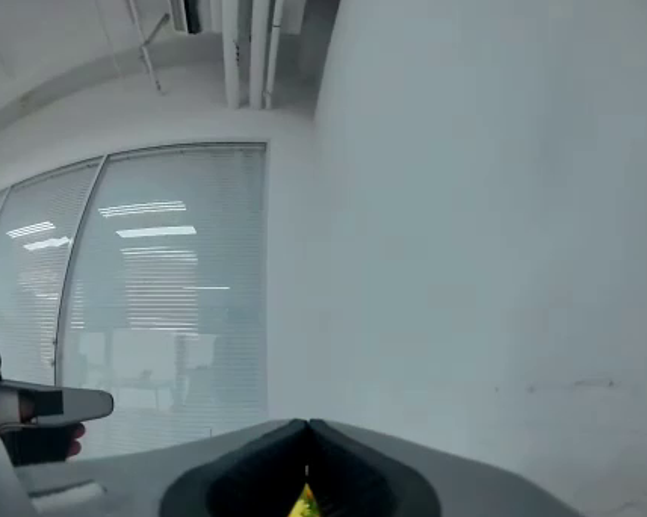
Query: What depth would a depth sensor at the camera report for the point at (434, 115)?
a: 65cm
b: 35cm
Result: b
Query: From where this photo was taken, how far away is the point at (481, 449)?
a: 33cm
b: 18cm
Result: b
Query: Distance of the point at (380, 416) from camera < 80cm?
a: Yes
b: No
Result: a
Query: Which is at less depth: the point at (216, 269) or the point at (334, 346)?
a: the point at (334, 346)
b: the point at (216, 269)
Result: a
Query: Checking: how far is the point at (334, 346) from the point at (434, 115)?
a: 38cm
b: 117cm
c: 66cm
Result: c
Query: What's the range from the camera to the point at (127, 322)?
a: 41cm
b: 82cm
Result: b
